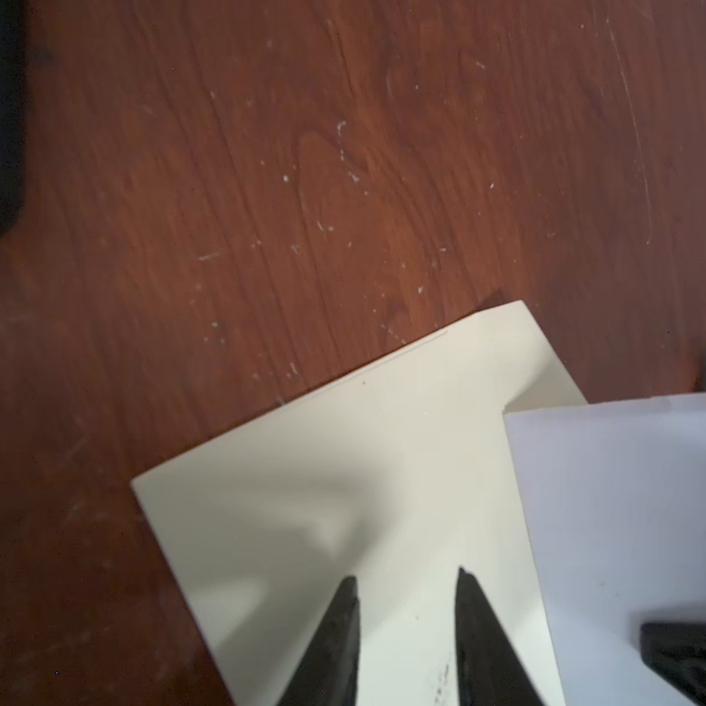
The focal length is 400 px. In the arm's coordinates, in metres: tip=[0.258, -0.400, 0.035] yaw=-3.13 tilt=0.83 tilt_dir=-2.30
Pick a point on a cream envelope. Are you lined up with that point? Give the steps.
Cream envelope: at (367, 483)
Spot straight below the gripper: (362, 571)
Error right in the image: about 0.000 m
Error up in the image: about 0.022 m
Image right, in the arm's axes = (cos(yaw), sin(yaw)) = (cos(-3.13), sin(-3.13)) = (-1.000, -0.012)
Image up, in the arm's axes = (-sin(yaw), cos(yaw)) = (0.012, -1.000)
Move = error right * image right + error up * image up = 0.000 * (-1.000, -0.012) + 0.022 * (0.012, -1.000) = (0.000, -0.022) m
New position = tip + move = (0.258, -0.400) + (0.000, -0.022) = (0.258, -0.422) m
Distance to move = sqrt(0.000^2 + (-0.022)^2) = 0.022 m
Lined up (within 0.02 m)? 0.022 >= 0.02, so no
